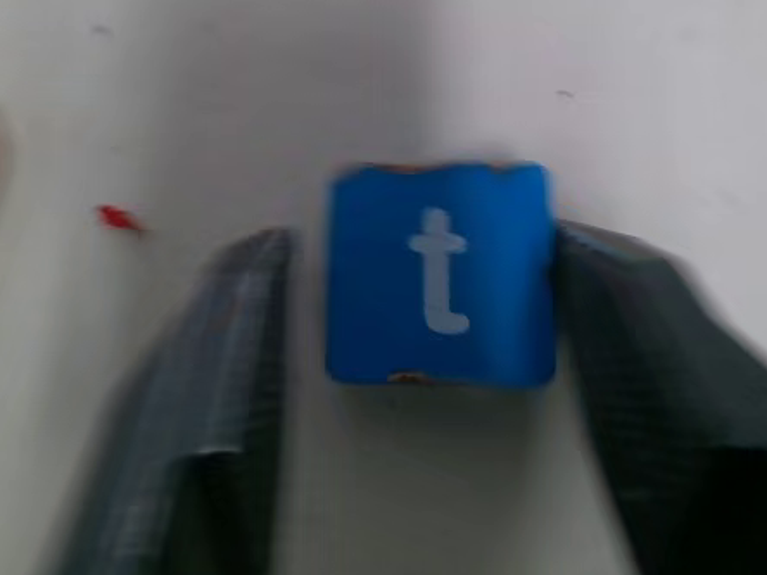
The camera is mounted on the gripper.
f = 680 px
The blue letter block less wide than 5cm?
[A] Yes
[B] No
[A] Yes

